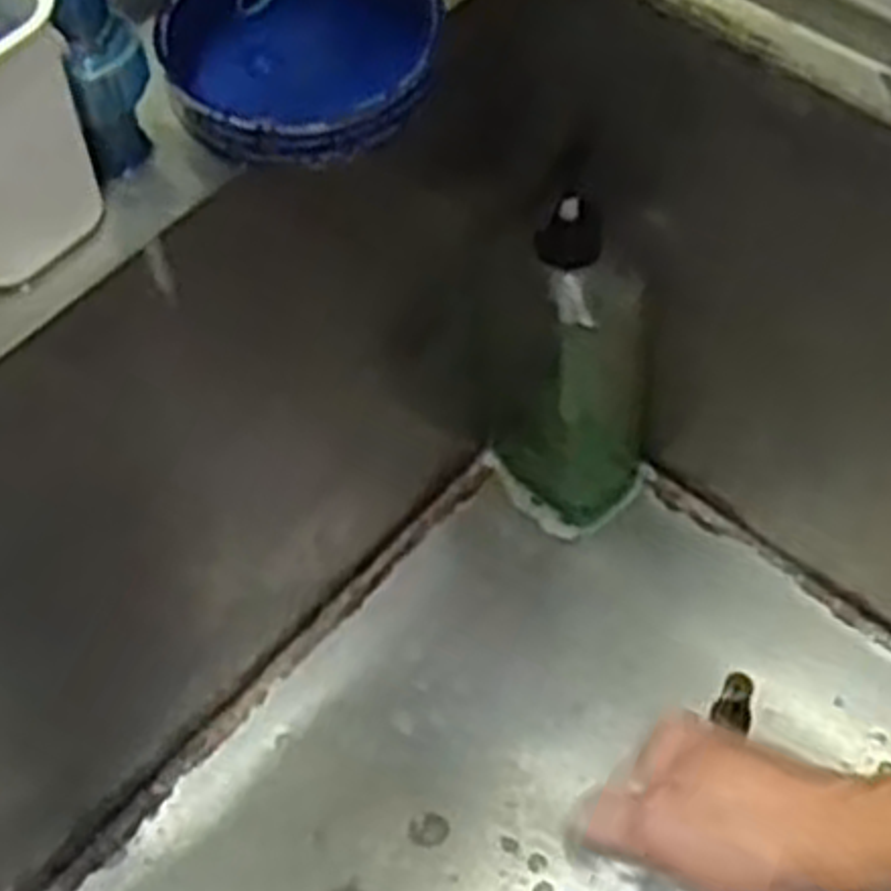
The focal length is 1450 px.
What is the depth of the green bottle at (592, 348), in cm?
83.3
